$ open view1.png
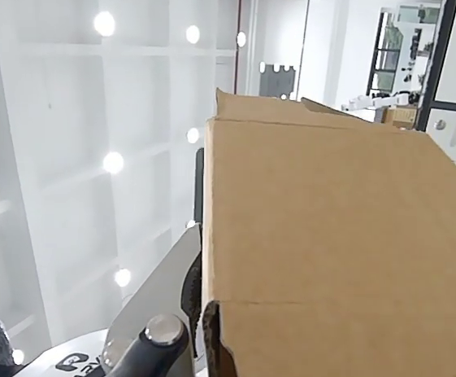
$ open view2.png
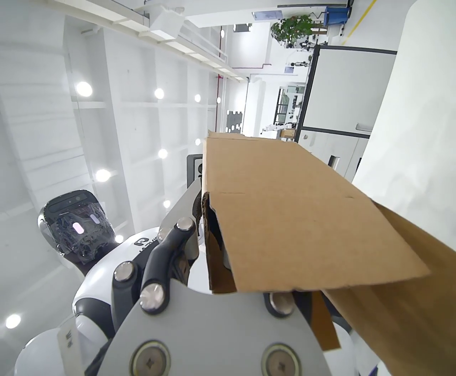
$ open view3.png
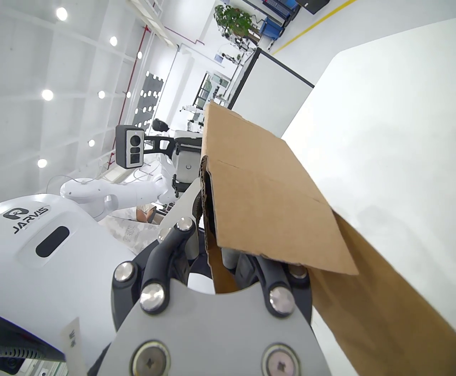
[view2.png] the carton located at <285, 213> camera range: 9 cm
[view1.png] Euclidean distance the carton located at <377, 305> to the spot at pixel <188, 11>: 635 cm
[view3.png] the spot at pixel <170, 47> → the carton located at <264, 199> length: 770 cm
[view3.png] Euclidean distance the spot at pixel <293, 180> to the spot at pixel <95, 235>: 42 cm
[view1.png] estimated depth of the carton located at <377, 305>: 8 cm
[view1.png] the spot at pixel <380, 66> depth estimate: 643 cm
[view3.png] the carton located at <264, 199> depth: 10 cm
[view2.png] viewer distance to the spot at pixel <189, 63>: 501 cm
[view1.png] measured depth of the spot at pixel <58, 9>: 427 cm
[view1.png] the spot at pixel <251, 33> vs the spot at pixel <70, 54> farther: The spot at pixel <251, 33>
